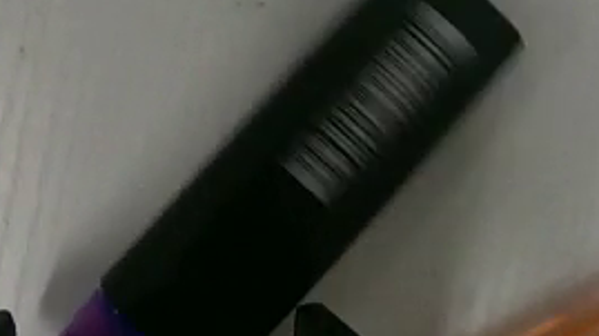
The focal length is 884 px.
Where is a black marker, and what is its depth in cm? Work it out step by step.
Location: (297, 205)
Opposite edges: (196, 173), (315, 281)
Size in pixels = √((315 − 196)² + (281 − 173)²) = 161 px
True size ≈ 2.6 cm
Distance from the camera = focal length × true size / size in pixels = 884 × 2.6 / 161 = 14.3 cm
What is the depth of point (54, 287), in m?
0.158
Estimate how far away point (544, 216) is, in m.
0.142
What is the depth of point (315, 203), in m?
0.135
